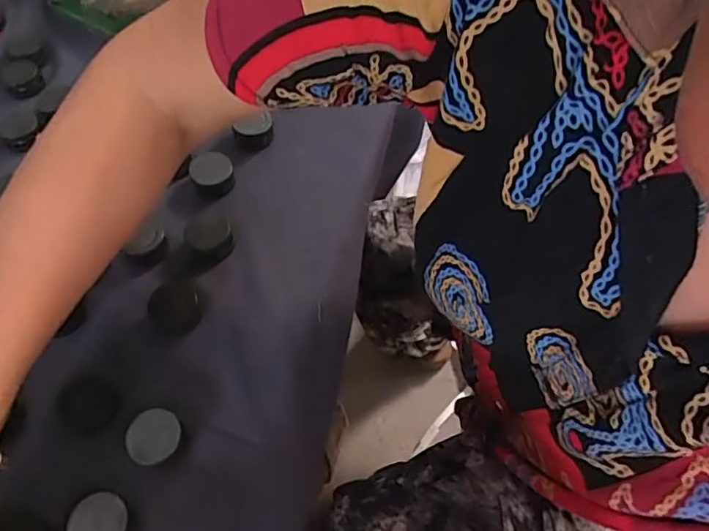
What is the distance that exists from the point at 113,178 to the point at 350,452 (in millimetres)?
603

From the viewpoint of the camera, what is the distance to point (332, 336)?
394 millimetres

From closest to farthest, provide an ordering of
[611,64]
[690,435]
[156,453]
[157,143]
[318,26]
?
[611,64] < [690,435] < [318,26] < [157,143] < [156,453]

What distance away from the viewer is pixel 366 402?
846mm

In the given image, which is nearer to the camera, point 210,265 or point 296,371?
point 296,371

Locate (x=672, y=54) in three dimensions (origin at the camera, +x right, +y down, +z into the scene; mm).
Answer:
(101, -67, 181)

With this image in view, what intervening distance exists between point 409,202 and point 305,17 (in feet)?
1.018

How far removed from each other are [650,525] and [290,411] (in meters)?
0.209

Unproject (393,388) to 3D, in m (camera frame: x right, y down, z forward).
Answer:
(0.059, 0.186, 0.860)

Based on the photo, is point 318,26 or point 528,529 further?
point 528,529

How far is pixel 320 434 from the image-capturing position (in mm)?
369

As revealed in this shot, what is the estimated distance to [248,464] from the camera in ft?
1.156

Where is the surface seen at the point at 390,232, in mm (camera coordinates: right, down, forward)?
(33, -30, 525)

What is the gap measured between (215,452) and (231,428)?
16 millimetres

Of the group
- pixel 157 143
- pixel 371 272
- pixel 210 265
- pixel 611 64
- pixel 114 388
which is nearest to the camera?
pixel 611 64

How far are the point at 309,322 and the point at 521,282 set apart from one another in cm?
16.5

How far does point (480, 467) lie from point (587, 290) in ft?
0.703

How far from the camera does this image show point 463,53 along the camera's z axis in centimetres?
23.0

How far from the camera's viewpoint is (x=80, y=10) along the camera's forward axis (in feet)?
1.809

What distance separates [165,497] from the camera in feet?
1.102

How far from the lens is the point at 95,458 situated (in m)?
0.341

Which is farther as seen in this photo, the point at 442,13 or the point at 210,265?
the point at 210,265

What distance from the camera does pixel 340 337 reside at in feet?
1.299
